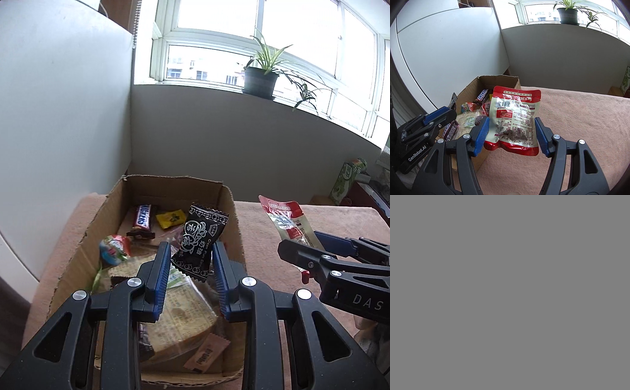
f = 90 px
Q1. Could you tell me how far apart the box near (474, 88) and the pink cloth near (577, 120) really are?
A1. 321 mm

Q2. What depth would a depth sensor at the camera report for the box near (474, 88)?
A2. 301 mm

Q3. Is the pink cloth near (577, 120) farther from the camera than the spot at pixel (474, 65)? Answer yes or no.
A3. no

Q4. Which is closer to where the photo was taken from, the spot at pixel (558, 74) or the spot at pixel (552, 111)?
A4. the spot at pixel (552, 111)

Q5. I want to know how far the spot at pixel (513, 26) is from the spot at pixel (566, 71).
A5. 503 mm

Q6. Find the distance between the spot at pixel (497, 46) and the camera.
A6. 559 mm

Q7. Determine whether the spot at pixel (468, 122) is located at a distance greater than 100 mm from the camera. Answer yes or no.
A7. yes

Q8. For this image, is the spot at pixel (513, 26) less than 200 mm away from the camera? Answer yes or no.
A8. no

